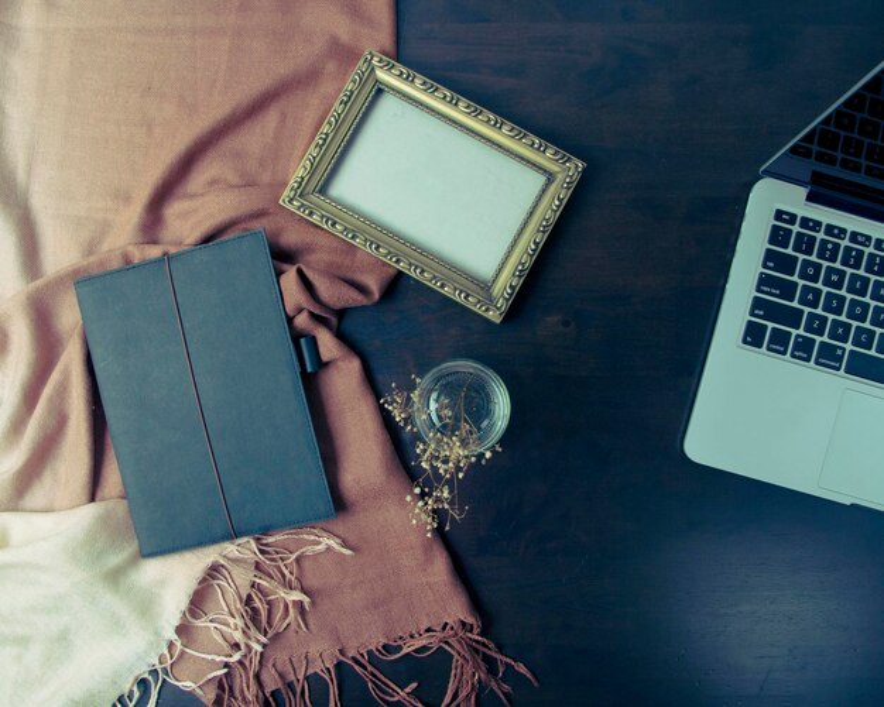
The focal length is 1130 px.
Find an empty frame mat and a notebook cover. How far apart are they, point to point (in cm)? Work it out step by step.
Empty frame mat: pixel (432, 185), depth ≈ 85.4 cm
Notebook cover: pixel (202, 397), depth ≈ 84.2 cm
Difference across the image ≈ 23.4 cm
Depth difference = 85.4 - 84.2 = 1.2 cm
Distance = √(difference across the image² + depth difference²) = √(23.4² + 1.2²) = 23.4 cm
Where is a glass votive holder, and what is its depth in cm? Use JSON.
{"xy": [462, 404], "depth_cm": 86.8}
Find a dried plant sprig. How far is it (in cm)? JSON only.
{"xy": [438, 456], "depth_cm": 86.0}
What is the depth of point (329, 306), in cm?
86.9
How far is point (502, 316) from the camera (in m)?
0.846
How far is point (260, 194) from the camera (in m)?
0.873
